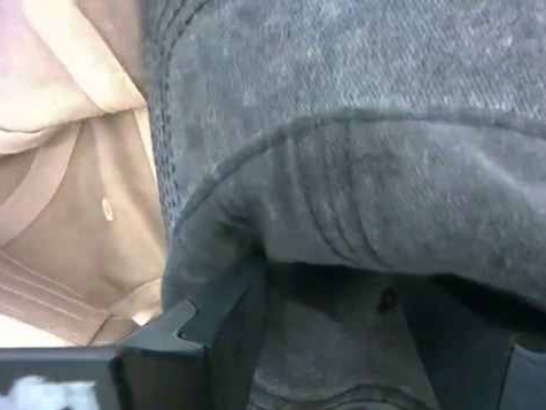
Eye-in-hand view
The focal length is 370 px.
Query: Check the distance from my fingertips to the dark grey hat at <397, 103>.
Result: 6 centimetres
